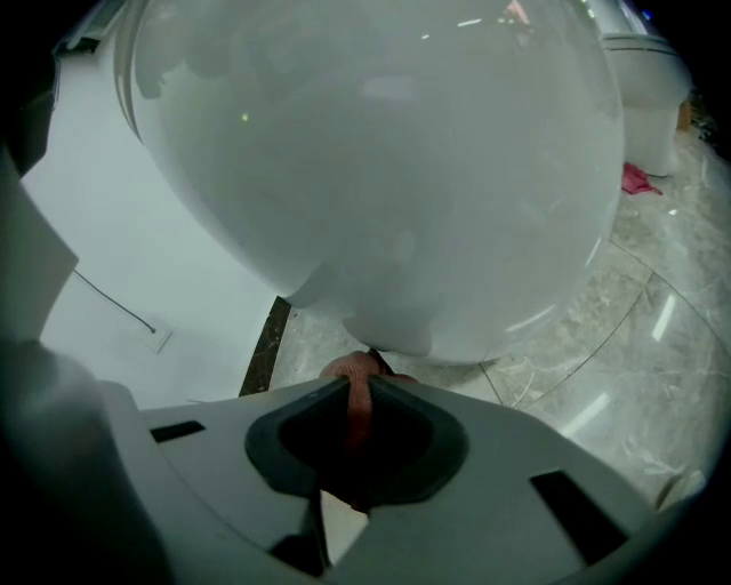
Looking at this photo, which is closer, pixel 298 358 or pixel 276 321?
pixel 298 358

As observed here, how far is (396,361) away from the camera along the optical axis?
1.053ft

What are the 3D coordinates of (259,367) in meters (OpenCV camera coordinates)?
(-0.370, 0.269, 0.517)

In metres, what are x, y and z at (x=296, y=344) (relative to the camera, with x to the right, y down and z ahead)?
(-0.252, 0.197, 0.584)

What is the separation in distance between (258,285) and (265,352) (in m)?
0.350

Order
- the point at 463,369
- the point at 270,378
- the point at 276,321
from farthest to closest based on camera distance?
the point at 276,321
the point at 270,378
the point at 463,369

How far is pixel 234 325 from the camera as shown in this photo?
542mm

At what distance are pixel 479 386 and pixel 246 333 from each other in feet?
2.362

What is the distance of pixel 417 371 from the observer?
28.4 cm

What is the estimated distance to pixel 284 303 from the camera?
2.701 feet

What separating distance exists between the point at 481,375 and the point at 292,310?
803 mm

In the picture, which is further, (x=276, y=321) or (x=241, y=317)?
(x=276, y=321)

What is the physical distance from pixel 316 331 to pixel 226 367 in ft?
1.054

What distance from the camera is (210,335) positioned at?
0.440 metres

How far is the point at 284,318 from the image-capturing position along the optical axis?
768 mm

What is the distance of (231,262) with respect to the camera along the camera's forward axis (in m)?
0.669

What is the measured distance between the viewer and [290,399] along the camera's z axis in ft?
0.224
